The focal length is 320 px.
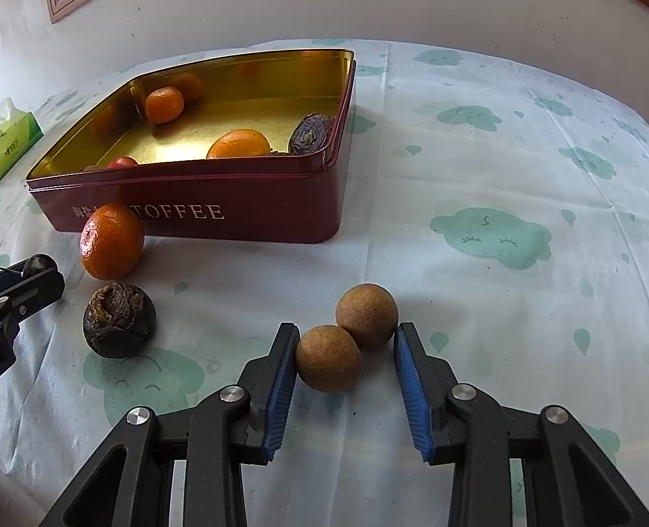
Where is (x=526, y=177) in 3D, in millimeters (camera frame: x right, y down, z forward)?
(142, -60, 188)

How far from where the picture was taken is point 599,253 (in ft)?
0.472

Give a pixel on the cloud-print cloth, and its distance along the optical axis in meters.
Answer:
[530,210], 0.168 meters

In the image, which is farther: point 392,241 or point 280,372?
point 392,241

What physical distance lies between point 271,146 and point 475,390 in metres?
0.205

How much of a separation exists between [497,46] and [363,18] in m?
0.251

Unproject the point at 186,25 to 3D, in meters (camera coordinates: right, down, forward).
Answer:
(-0.307, -0.502, 0.498)

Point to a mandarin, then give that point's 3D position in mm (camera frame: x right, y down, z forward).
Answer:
(112,242), at (-107, -10, 136)

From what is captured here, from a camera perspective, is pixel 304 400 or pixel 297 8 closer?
pixel 304 400

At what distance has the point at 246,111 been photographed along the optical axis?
0.263m

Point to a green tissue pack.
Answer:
(4, 148)

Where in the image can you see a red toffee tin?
[223, 210]

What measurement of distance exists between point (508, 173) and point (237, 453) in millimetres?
223

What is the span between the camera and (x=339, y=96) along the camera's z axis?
26.3 cm

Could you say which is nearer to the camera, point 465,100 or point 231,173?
point 231,173

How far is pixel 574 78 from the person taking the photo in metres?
0.402

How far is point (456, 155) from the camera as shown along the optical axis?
0.204 m

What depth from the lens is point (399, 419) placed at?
0.108m

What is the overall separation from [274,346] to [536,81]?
1.491 ft

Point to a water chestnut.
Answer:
[119,320]

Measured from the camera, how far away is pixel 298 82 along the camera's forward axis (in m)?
0.258

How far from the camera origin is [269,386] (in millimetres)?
82
